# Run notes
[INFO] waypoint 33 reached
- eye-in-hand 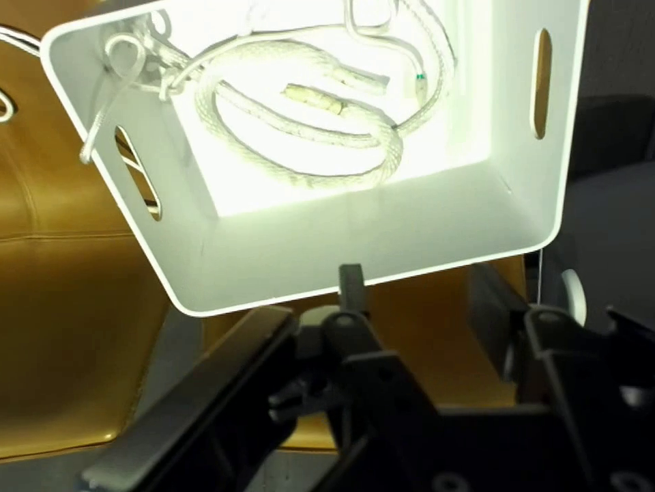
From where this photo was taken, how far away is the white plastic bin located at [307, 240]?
About 22.4 inches
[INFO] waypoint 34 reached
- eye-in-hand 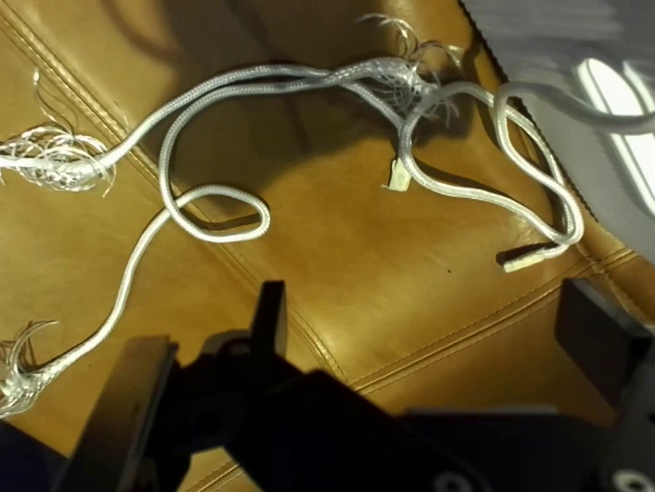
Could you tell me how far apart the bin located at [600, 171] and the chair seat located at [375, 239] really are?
About 5.8 inches
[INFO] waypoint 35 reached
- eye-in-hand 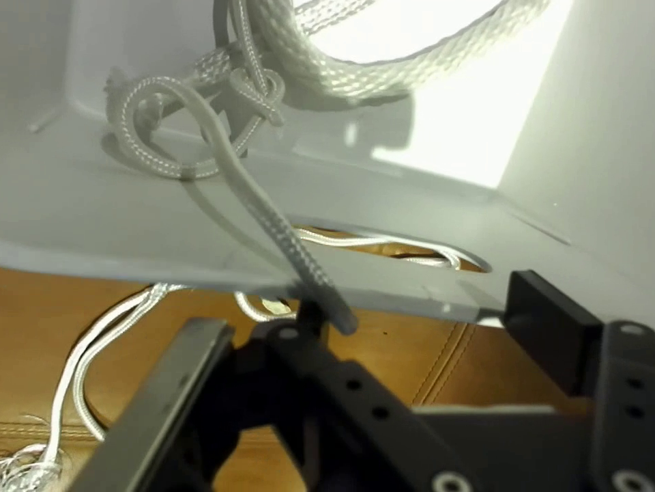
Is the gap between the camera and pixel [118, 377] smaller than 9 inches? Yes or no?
No
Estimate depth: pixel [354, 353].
About 14.8 inches
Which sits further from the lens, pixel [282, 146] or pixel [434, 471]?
Pixel [282, 146]
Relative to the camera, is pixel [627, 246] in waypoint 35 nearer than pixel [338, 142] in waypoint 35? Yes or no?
Yes
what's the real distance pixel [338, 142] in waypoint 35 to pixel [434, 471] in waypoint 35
About 9.6 inches
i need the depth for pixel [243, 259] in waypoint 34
About 13.9 inches
